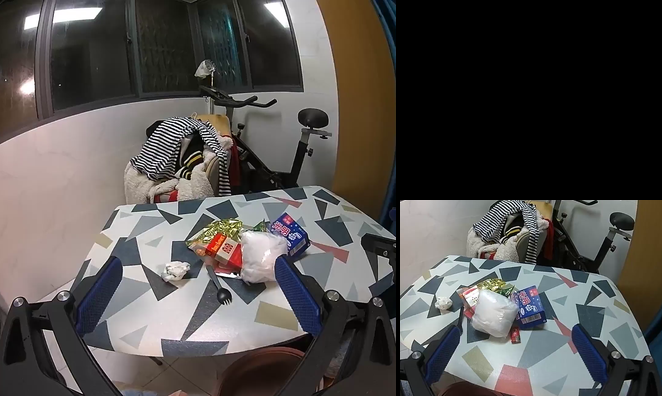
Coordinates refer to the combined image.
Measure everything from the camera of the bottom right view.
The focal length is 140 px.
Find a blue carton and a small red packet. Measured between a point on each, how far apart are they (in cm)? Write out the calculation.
Blue carton: pixel (531, 309), depth ≈ 36.3 cm
Small red packet: pixel (516, 334), depth ≈ 34.7 cm
Gap across the image ≈ 7.7 cm
Depth gap = 36.3 − 34.7 = 1.6 cm
Straight-line distance = √(gap across the image² + depth gap²) = √(7.7² + 1.6²) = 7.9 cm
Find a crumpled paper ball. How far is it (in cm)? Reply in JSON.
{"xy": [443, 302], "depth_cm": 40.2}
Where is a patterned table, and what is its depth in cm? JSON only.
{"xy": [539, 369], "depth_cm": 27.6}
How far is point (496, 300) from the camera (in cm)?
33.8
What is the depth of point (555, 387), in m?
0.235
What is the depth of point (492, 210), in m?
0.991
